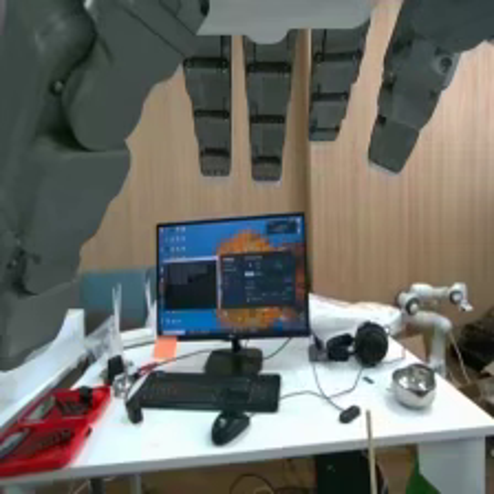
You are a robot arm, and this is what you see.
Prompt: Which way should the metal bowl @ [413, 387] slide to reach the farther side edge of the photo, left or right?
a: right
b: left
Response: b: left

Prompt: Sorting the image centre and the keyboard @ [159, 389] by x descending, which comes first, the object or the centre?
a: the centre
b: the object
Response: a: the centre

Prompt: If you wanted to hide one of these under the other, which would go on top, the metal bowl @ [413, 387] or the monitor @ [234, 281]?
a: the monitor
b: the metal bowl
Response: a: the monitor

